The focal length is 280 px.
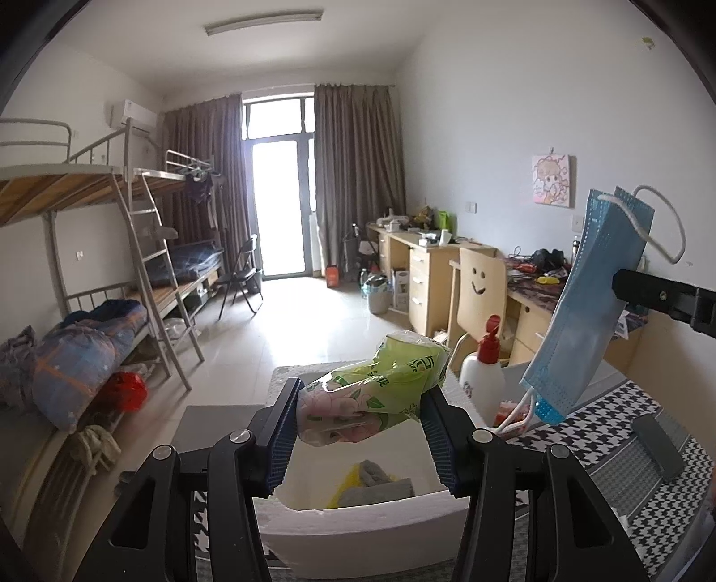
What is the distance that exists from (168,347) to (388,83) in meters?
4.09

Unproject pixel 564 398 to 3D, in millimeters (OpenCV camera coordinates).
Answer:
(101, 43, 105)

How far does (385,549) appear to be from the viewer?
0.14 metres

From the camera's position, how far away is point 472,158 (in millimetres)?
1885

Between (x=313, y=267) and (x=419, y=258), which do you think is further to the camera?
(x=313, y=267)

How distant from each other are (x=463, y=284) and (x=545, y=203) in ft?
2.47

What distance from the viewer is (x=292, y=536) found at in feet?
0.38

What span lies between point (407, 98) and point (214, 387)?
3809mm

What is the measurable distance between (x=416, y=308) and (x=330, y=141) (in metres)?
2.56

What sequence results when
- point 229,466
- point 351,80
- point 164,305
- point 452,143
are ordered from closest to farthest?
point 229,466, point 164,305, point 452,143, point 351,80

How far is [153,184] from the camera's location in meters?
1.73

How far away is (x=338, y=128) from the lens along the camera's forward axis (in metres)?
3.06

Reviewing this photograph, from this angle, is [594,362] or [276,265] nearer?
[594,362]

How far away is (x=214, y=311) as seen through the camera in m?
2.80

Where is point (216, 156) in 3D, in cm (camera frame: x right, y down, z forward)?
(-188.8, -205.3, 284.9)

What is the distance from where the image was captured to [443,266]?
1.78 meters

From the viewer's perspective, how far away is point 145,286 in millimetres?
1264

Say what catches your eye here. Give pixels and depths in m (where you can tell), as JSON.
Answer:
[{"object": "dark flat block", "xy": [657, 448]}, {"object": "white foam box", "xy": [359, 523], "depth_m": 0.123}, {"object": "green floral tissue pack", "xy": [380, 385], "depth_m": 0.099}, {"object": "houndstooth cloth", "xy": [613, 430]}]
